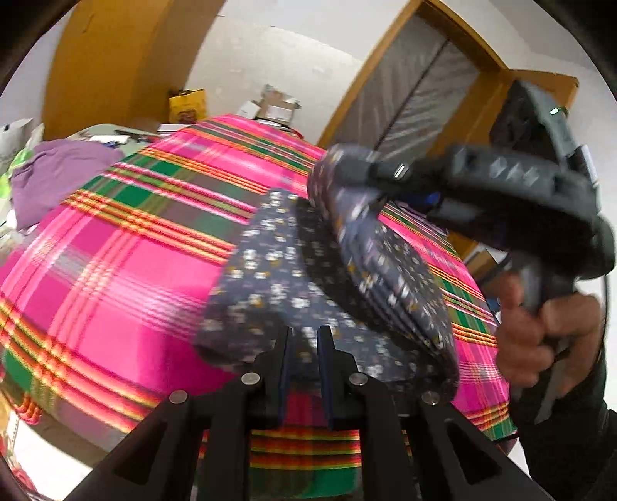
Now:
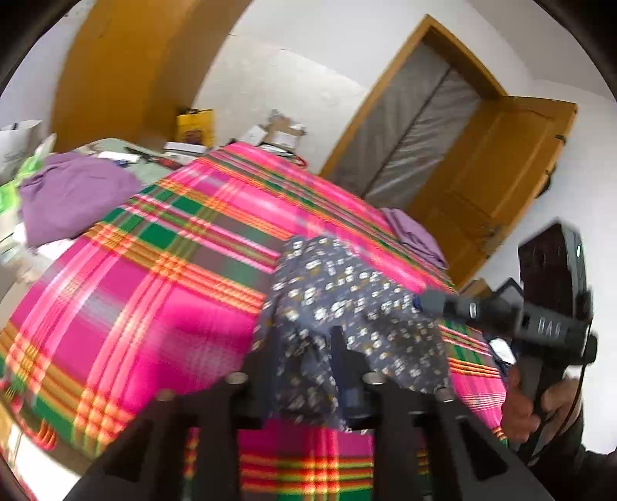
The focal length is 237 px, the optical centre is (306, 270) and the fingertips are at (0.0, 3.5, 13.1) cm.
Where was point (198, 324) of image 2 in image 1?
[161, 272]
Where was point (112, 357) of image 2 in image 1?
[73, 307]
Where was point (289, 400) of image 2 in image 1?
[245, 351]
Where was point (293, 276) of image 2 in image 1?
[266, 225]
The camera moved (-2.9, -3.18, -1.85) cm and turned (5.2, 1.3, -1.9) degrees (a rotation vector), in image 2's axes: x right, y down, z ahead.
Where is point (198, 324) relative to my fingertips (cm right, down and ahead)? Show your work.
Same point in image 1: (161, 272)
Lens distortion: too large to triangulate
Estimated depth ≈ 17.4 cm
Right of the camera ≈ -8.7 cm
Down from the camera ≈ 4.4 cm
From the fingertips = (right, down, depth) - fingertips = (-8.7, 4.4, 17.4) - (0.0, 3.5, 13.1) = (-8.7, 0.9, 4.3) cm
Would the fingertips close on that exact spot? no
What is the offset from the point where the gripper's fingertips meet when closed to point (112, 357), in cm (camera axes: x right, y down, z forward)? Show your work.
Same point in image 1: (73, 307)
Lens distortion: too large to triangulate
Estimated depth ≈ 11.4 cm
Right of the camera ≈ -13.3 cm
Down from the camera ≈ 6.0 cm
From the fingertips = (right, down, depth) - fingertips = (-13.3, 6.0, 11.4) - (0.0, 3.5, 13.1) = (-13.3, 2.5, -1.7) cm
Would the fingertips close on that exact spot? no
